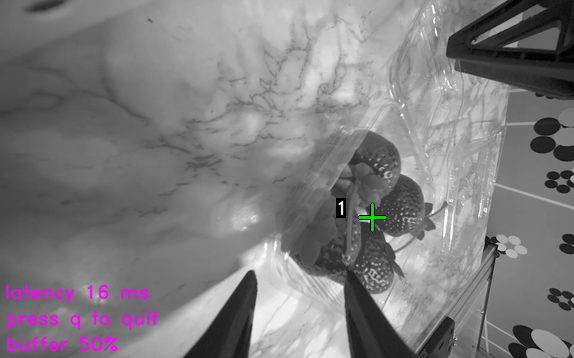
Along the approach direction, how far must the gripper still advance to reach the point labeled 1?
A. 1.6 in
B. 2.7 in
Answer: A. 1.6 in
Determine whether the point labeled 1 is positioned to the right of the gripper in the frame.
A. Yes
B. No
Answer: A. Yes
